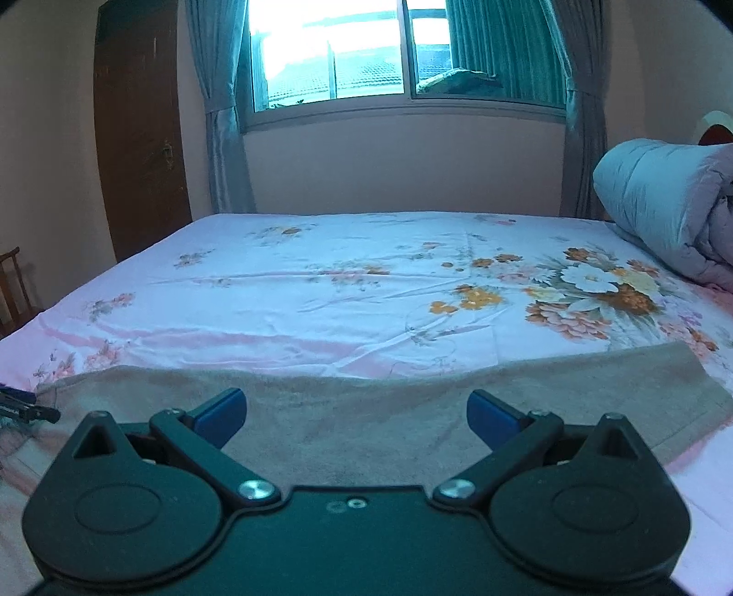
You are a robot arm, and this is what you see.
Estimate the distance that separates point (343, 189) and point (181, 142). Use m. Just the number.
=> 0.94
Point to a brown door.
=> (137, 128)
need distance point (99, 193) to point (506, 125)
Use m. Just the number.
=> 2.44
